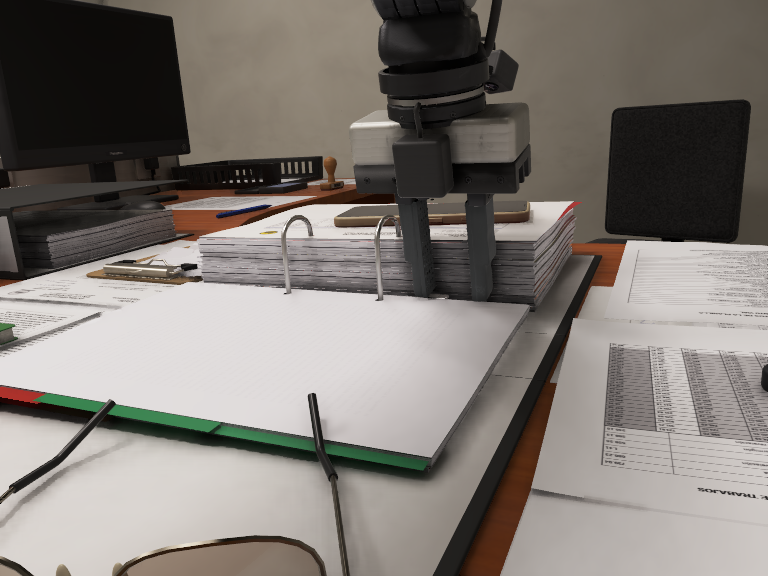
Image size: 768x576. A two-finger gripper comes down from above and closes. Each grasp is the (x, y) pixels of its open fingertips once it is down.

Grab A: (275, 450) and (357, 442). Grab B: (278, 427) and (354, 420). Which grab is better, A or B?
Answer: B

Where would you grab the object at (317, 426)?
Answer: [[285, 428], [345, 419]]

